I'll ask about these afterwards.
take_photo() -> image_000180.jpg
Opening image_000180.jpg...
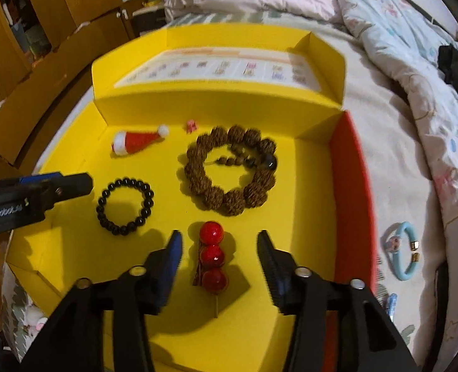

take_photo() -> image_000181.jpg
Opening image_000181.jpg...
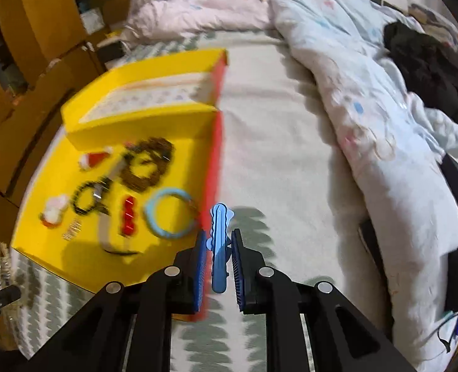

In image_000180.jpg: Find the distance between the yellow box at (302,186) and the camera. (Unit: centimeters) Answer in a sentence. Judging by eye, the yellow box at (302,186) is 17.5 centimeters from the camera.
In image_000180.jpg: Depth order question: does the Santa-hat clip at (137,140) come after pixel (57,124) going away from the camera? no
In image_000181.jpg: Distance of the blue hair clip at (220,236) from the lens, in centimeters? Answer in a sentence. The blue hair clip at (220,236) is at a depth of 10.9 centimeters.
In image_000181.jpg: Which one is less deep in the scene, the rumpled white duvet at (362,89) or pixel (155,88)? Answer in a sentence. In the comparison between the rumpled white duvet at (362,89) and pixel (155,88), the closer to the camera is the rumpled white duvet at (362,89).
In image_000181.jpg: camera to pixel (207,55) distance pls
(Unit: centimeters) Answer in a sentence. Along the camera's viewing axis, pixel (207,55) is 40.6 centimeters out.
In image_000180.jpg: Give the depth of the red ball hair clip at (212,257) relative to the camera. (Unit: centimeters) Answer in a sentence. Looking through the camera, the red ball hair clip at (212,257) is about 12.9 centimeters away.
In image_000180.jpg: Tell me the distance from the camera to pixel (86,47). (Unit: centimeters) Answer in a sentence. Along the camera's viewing axis, pixel (86,47) is 59.8 centimeters out.
